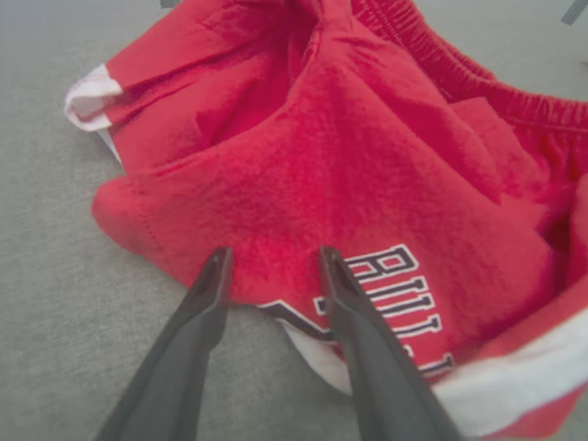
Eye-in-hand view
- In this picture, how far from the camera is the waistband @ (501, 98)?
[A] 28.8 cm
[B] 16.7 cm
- [B]
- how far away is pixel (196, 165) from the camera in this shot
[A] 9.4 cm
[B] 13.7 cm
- [A]
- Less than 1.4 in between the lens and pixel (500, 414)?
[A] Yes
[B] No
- [B]
